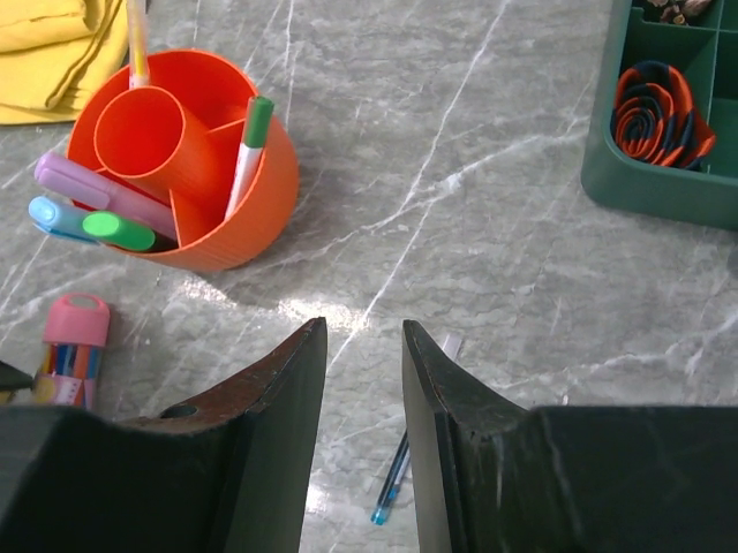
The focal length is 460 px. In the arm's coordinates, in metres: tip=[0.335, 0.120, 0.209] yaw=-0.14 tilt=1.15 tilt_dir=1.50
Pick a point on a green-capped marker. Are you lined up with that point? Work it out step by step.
Green-capped marker: at (115, 230)
Going straight down, the gripper lands at: (415, 368)
Error right in the picture ~ -0.156 m
Error up in the picture ~ 0.069 m
Picture right, in the arm's axes = (cos(yaw), sin(yaw)) = (cos(-0.14), sin(-0.14)) = (0.990, -0.140)
Picture up, in the arm's axes = (-sin(yaw), cos(yaw)) = (0.140, 0.990)
Move = error right * picture right + error up * picture up = -0.156 * (0.990, -0.140) + 0.069 * (0.140, 0.990) = (-0.145, 0.090) m
Target = tip + move = (0.335, 0.120) + (-0.145, 0.090) = (0.190, 0.210) m
Distance to move = sqrt((-0.145)**2 + 0.090**2) = 0.171 m
Lined up (within 0.02 m)? 0.171 >= 0.02, so no
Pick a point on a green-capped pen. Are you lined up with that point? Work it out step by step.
Green-capped pen: at (248, 150)
Going straight down, the gripper lands at: (415, 368)
Error right in the picture ~ -0.094 m
Error up in the picture ~ 0.130 m
Picture right, in the arm's axes = (cos(yaw), sin(yaw)) = (cos(-0.14), sin(-0.14)) = (0.990, -0.140)
Picture up, in the arm's axes = (-sin(yaw), cos(yaw)) = (0.140, 0.990)
Move = error right * picture right + error up * picture up = -0.094 * (0.990, -0.140) + 0.130 * (0.140, 0.990) = (-0.075, 0.142) m
Target = tip + move = (0.335, 0.120) + (-0.075, 0.142) = (0.260, 0.262) m
Distance to move = sqrt((-0.075)**2 + 0.142**2) = 0.161 m
Lined up (within 0.02 m)? 0.161 >= 0.02, so no
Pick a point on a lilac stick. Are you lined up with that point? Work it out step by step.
Lilac stick: at (81, 182)
Going straight down, the gripper lands at: (415, 368)
Error right in the picture ~ -0.207 m
Error up in the picture ~ 0.113 m
Picture right, in the arm's axes = (cos(yaw), sin(yaw)) = (cos(-0.14), sin(-0.14)) = (0.990, -0.140)
Picture up, in the arm's axes = (-sin(yaw), cos(yaw)) = (0.140, 0.990)
Move = error right * picture right + error up * picture up = -0.207 * (0.990, -0.140) + 0.113 * (0.140, 0.990) = (-0.189, 0.141) m
Target = tip + move = (0.335, 0.120) + (-0.189, 0.141) = (0.146, 0.261) m
Distance to move = sqrt((-0.189)**2 + 0.141**2) = 0.236 m
Lined up (within 0.02 m)? 0.236 >= 0.02, so no
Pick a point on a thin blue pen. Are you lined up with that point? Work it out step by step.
Thin blue pen: at (392, 475)
Going straight down, the gripper lands at: (415, 368)
Error right in the picture ~ -0.017 m
Error up in the picture ~ -0.074 m
Picture right, in the arm's axes = (cos(yaw), sin(yaw)) = (cos(-0.14), sin(-0.14)) = (0.990, -0.140)
Picture up, in the arm's axes = (-sin(yaw), cos(yaw)) = (0.140, 0.990)
Move = error right * picture right + error up * picture up = -0.017 * (0.990, -0.140) + (-0.074) * (0.140, 0.990) = (-0.027, -0.071) m
Target = tip + move = (0.335, 0.120) + (-0.027, -0.071) = (0.308, 0.049) m
Distance to move = sqrt((-0.027)**2 + (-0.071)**2) = 0.076 m
Lined up (within 0.02 m)? 0.076 >= 0.02, so no
